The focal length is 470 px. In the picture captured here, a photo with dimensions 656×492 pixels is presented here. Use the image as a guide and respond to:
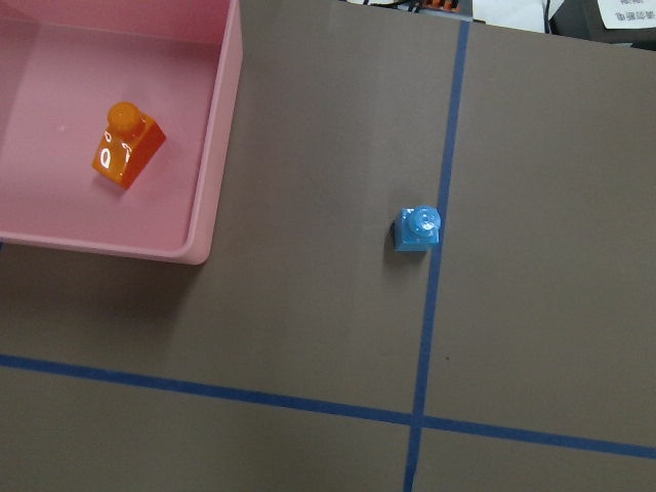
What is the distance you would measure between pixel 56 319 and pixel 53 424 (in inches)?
3.48

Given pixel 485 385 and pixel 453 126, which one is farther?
pixel 453 126

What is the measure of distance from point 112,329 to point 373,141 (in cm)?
29.5

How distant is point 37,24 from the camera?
1.526ft

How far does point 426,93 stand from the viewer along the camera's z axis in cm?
47.5

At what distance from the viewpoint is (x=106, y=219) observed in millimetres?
431

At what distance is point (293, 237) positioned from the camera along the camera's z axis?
1.442ft

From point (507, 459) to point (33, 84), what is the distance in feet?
1.83

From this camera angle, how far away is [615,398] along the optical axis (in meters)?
0.43

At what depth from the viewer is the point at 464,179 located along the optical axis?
45.9 centimetres

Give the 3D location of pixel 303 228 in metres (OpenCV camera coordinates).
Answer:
(-0.024, -0.015, 0.442)

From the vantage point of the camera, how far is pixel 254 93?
0.46 meters

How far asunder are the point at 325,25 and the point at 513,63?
19.6 centimetres

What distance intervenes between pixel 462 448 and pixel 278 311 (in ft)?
0.66

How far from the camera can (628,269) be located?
45.0 cm

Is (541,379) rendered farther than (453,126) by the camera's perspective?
No

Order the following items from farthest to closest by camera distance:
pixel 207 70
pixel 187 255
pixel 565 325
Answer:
pixel 207 70, pixel 565 325, pixel 187 255

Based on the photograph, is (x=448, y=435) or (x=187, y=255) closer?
(x=187, y=255)

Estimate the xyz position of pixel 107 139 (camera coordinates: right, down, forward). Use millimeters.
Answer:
(-193, -91, 411)

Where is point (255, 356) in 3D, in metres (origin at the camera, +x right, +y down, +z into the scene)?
(-0.065, 0.098, 0.417)

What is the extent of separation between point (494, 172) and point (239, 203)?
0.813ft

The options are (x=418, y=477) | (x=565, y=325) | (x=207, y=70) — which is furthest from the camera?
(x=207, y=70)

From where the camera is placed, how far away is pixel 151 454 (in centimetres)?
39.7
